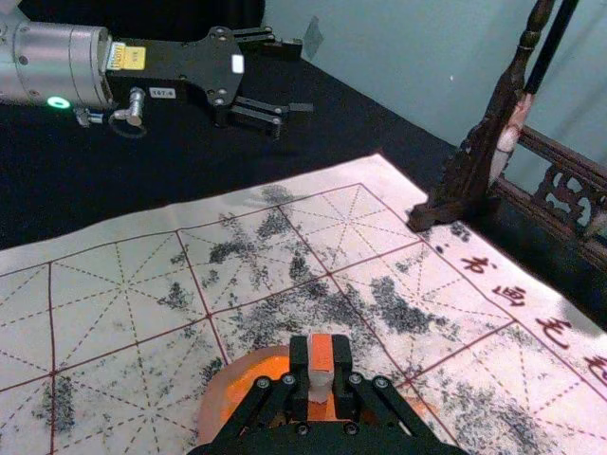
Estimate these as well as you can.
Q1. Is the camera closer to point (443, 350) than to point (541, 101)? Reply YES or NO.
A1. YES.

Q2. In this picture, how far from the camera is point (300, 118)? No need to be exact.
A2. ~277 mm.

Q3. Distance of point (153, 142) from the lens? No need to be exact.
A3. ~443 mm.

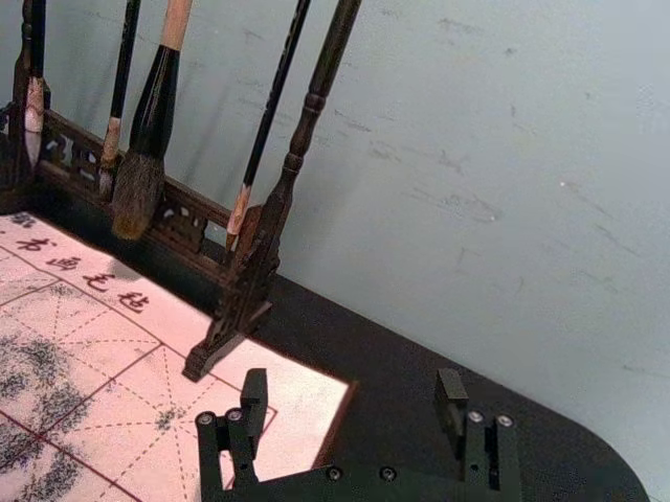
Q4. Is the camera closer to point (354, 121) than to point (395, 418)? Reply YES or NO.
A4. NO.

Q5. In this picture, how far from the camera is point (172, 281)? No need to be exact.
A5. ~372 mm.

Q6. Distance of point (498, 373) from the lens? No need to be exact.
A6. ~412 mm.

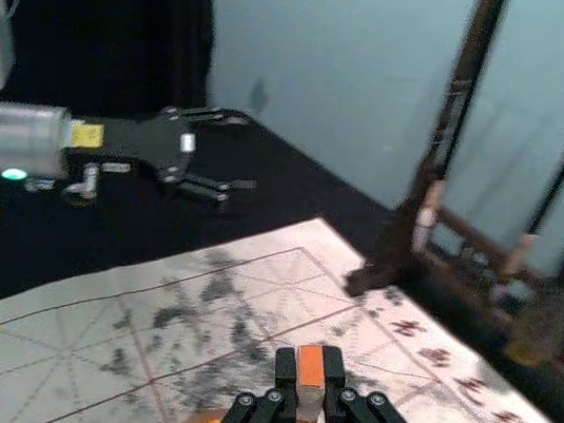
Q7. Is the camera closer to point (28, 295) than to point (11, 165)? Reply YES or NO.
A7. NO.

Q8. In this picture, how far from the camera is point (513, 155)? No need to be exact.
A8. ~406 mm.

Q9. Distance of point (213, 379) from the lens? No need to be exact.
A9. ~307 mm.

